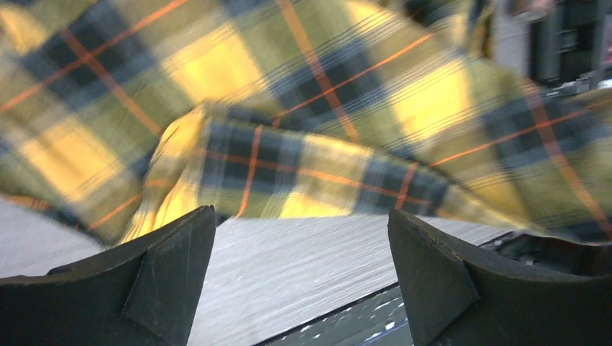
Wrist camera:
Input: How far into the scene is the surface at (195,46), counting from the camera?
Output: It's about 211 millimeters away.
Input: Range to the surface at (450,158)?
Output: 263 millimeters.
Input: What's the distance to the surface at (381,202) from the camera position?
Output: Its depth is about 274 millimeters.
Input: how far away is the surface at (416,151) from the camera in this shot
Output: Its depth is about 265 millimeters.
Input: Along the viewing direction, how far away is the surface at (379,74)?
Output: 234 millimeters or so.
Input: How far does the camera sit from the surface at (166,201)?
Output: Roughly 250 millimeters from the viewpoint.
